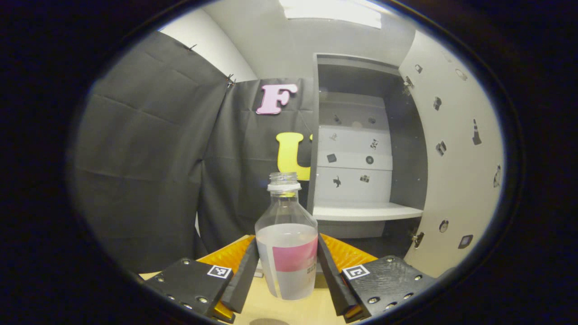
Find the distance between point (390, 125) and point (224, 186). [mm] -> 1068 millimeters.
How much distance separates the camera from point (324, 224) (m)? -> 0.590 meters.
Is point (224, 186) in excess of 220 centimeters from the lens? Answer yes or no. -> No.
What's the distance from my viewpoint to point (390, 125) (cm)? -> 57.2 centimeters.
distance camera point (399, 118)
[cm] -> 47.1 centimeters.
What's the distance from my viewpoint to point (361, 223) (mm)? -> 556 millimeters.
